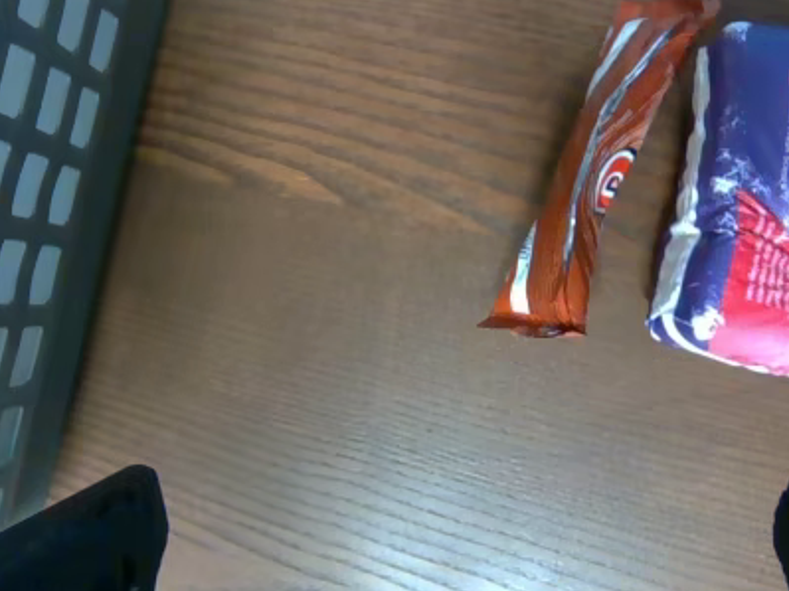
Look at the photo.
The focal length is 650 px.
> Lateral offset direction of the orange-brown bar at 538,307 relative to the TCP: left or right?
right
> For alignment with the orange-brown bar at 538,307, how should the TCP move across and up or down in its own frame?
30 mm to the right / 57 mm down
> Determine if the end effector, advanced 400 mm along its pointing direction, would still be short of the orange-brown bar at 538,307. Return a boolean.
false
